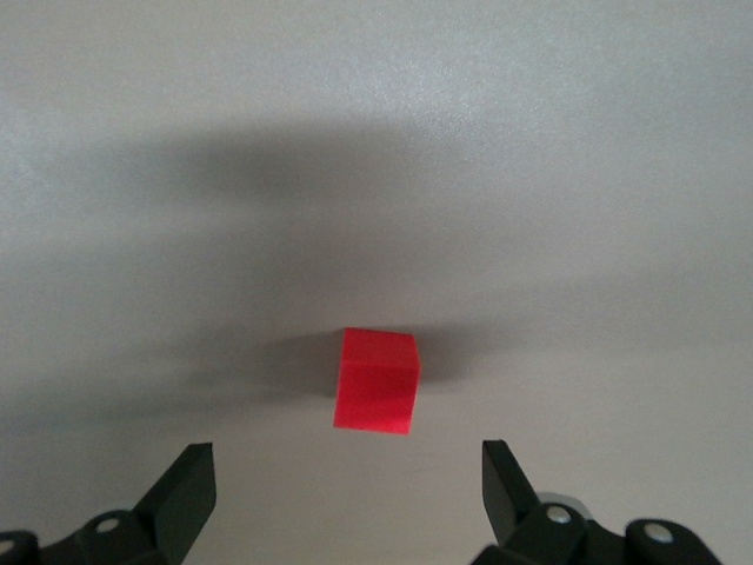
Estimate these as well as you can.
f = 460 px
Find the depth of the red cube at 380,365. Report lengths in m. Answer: 0.199 meters from the camera.
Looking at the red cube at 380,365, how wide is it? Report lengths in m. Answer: I'd put it at 0.035 meters.
